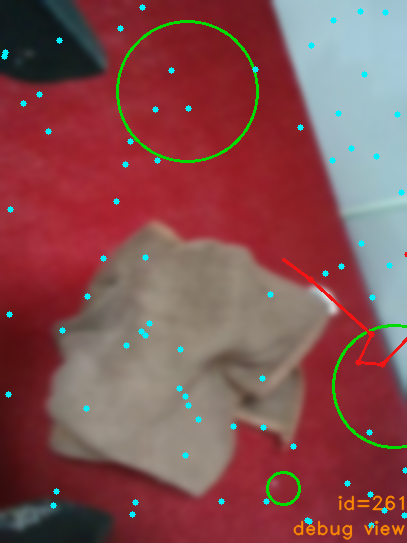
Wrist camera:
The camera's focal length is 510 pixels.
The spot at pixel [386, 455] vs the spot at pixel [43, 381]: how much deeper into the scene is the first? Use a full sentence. How much farther the spot at pixel [386, 455] is than the spot at pixel [43, 381] from the camera: 4.4 in.
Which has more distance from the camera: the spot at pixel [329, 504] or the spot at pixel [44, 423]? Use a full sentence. Between the spot at pixel [44, 423] and the spot at pixel [329, 504], the greater distance from the camera belongs to the spot at pixel [329, 504].
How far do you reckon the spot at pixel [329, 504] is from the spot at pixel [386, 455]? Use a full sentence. Taking depth into account, the spot at pixel [329, 504] and the spot at pixel [386, 455] are 2.4 in apart.
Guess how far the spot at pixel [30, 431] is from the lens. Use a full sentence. Relative to the camera, the spot at pixel [30, 431] sits at a depth of 9.8 in.
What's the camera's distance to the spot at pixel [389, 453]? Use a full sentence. The spot at pixel [389, 453] has a depth from the camera of 14.4 in.
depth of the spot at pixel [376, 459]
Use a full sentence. The distance from the camera to the spot at pixel [376, 459] comes out to 14.1 in.
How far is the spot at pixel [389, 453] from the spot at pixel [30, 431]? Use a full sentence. The spot at pixel [389, 453] and the spot at pixel [30, 431] sit about 9.8 in from each other.
